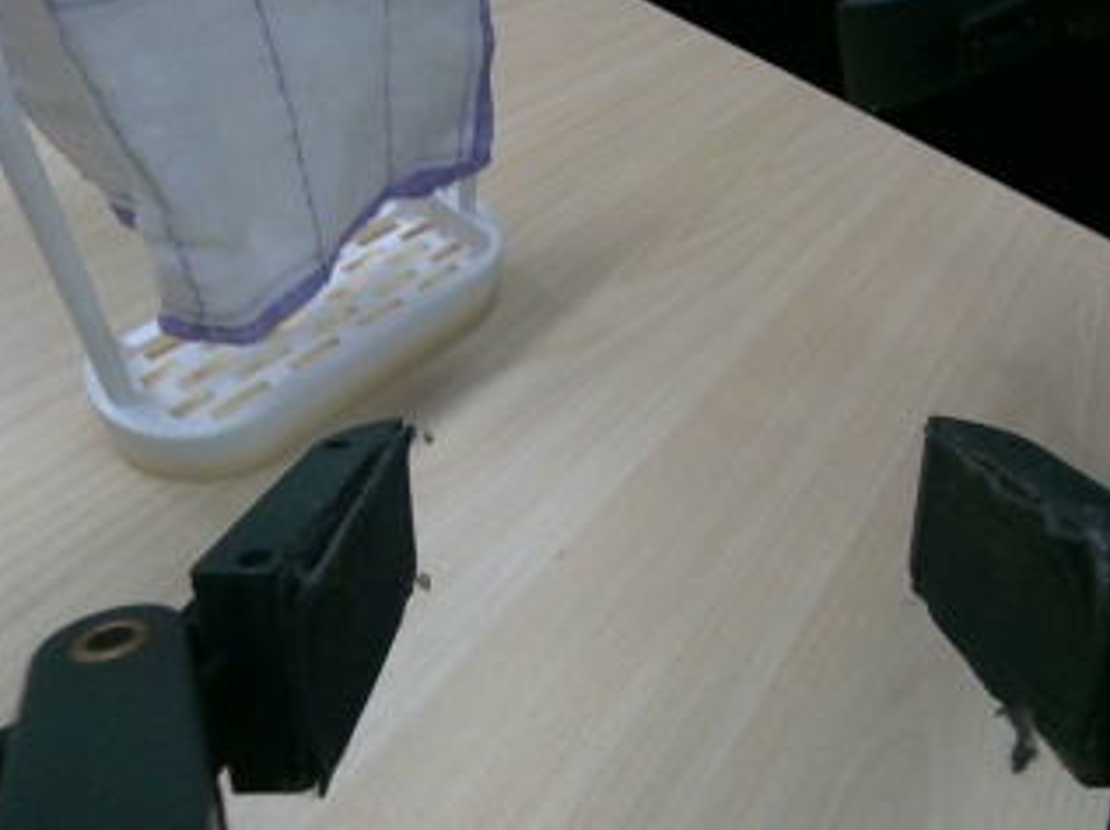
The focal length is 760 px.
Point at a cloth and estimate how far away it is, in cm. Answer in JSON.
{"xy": [257, 110], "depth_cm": 18.4}
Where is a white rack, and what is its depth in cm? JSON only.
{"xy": [204, 404], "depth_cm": 25.3}
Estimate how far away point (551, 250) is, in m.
0.358
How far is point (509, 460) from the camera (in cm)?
27.7
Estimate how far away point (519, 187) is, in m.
0.386
